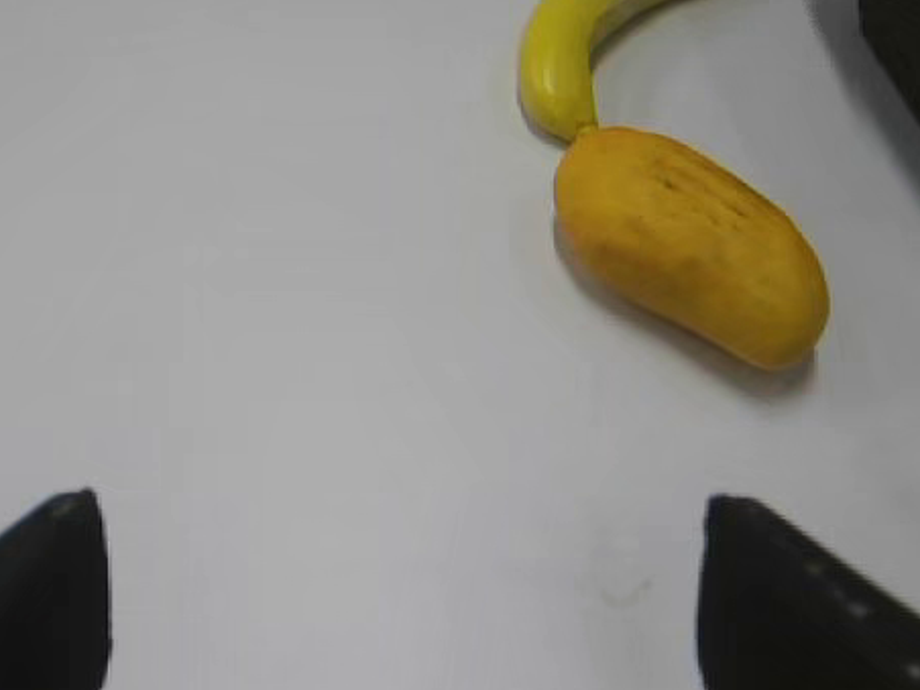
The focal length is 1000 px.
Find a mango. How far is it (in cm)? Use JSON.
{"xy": [691, 247], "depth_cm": 35.3}
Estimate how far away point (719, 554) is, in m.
0.112
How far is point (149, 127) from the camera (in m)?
0.481
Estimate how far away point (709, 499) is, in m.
0.343
